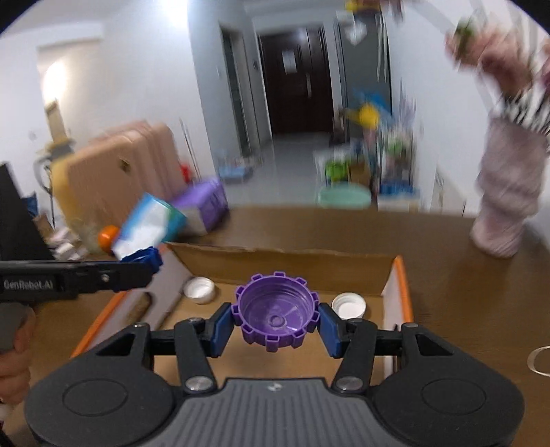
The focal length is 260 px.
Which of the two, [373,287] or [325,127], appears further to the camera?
[325,127]

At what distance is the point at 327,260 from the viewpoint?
0.31 metres

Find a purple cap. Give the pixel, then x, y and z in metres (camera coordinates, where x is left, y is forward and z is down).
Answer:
(276, 311), at (0.000, 0.146, 0.037)

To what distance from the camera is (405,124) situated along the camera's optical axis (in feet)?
5.79

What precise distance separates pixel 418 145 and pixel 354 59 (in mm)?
1428

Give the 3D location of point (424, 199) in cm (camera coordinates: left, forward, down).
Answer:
(-95.4, 143.8, -31.8)

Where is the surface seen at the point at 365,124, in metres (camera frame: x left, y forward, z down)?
(-0.874, 2.203, -1.222)

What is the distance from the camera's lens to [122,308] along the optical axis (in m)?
0.28

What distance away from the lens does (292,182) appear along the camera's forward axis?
2729mm

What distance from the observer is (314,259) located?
1.030 ft

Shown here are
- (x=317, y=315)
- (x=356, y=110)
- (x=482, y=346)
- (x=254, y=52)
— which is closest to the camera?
(x=317, y=315)

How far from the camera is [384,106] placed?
200.1cm

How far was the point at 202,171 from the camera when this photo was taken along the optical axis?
2812mm

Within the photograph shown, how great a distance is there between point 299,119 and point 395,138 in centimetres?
309.0

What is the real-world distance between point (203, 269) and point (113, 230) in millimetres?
296

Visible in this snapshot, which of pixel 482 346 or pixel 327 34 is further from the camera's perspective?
pixel 327 34

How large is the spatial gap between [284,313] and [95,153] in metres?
0.56

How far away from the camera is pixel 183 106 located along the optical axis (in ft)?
7.70
